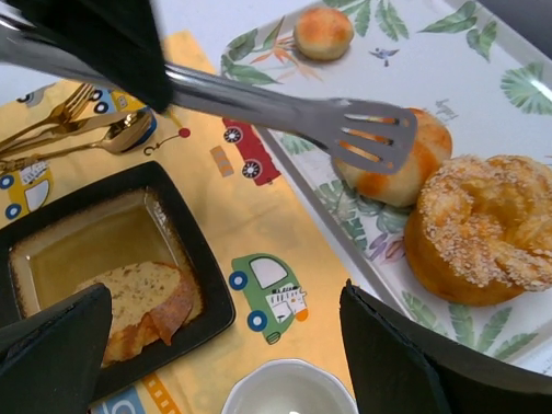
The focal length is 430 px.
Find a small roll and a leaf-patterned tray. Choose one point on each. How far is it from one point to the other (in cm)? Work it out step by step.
Small roll: at (322, 31), depth ≈ 47.4 cm
Leaf-patterned tray: at (484, 44), depth ≈ 49.4 cm
Gap across the image ≈ 19.3 cm
Depth gap = 49.4 - 47.4 = 2.0 cm
Total distance = sqrt(gap across the image^2 + depth gap^2) = sqrt(19.3^2 + 2.0^2) = 19.4 cm
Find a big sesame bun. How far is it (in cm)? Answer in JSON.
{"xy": [495, 225], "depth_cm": 35.2}
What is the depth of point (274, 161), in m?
0.45
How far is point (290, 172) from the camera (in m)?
0.45
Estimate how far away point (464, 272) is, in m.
0.31
